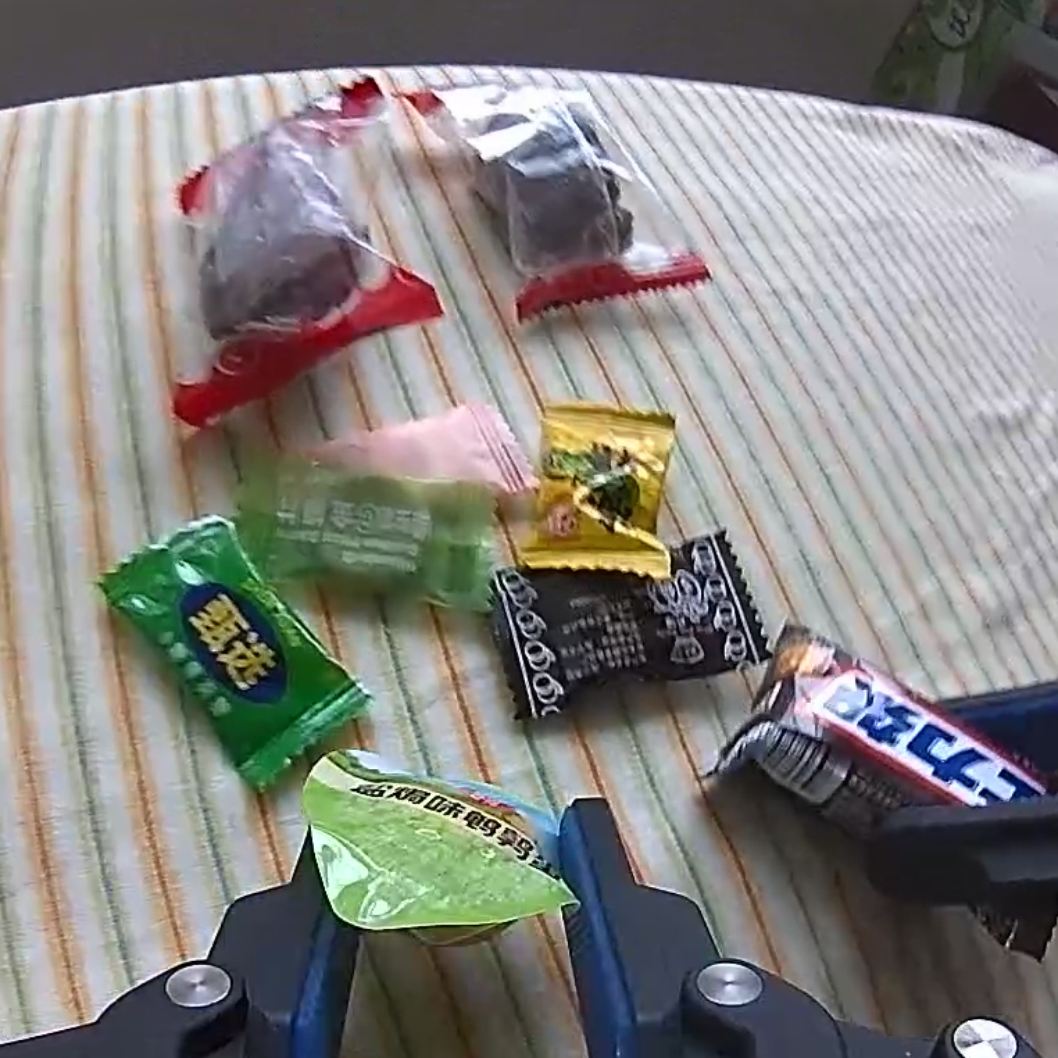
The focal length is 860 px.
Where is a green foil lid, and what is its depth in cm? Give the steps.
Location: (428, 842)
Endpoints: (307, 827), (573, 892)
Span in pixels = √((573 − 307)² + (892 − 827)²) = 274 px
Physical span ≈ 3.2 cm
Depth = focal length × physical span / span in pixels = 860 × 3.2 / 274 = 10.0 cm
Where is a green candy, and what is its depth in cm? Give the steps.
Location: (233, 647)
Endpoints: (181, 688), (289, 607)
Span in pixels = √((289 − 181)² + (688 − 607)²) = 135 px
Physical span ≈ 2.2 cm
Depth = focal length × physical span / span in pixels = 860 × 2.2 / 135 = 14.0 cm
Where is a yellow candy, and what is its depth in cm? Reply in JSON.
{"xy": [599, 488], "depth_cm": 16.1}
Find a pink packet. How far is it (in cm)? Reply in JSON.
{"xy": [439, 446], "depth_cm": 16.4}
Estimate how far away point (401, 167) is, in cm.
20.7
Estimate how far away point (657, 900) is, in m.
0.094
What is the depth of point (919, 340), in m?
0.223
